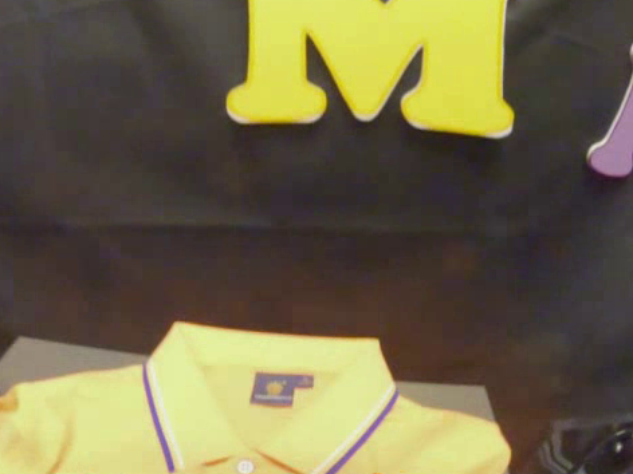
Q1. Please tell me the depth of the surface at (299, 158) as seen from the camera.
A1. It's about 21.4 in away.

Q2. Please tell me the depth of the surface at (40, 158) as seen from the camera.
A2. It's about 19.7 in away.

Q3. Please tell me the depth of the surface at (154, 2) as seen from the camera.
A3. It's about 16.5 in away.

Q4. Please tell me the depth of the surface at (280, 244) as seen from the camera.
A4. It's about 23.6 in away.

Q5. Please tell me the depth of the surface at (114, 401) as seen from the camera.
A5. It's about 8.1 in away.

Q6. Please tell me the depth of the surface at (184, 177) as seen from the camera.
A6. It's about 21.3 in away.

